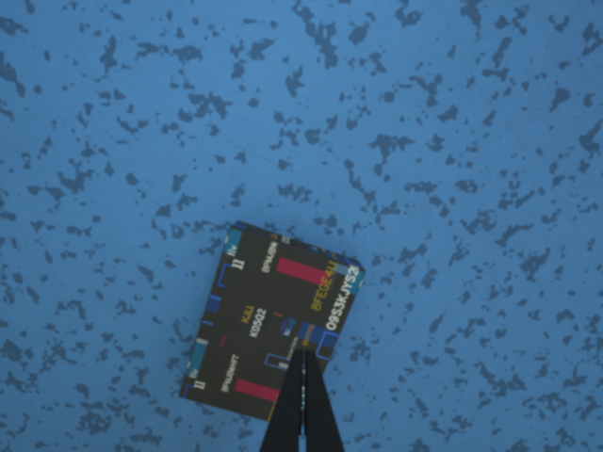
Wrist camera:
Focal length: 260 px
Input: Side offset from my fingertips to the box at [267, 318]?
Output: left by 26 mm
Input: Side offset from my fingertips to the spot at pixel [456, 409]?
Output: right by 127 mm
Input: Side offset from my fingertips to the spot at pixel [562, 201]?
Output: right by 184 mm
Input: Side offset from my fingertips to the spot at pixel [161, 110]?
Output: left by 95 mm
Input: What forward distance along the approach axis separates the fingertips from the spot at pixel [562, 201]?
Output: 96 mm
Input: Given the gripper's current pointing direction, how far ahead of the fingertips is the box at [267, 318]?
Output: 62 mm
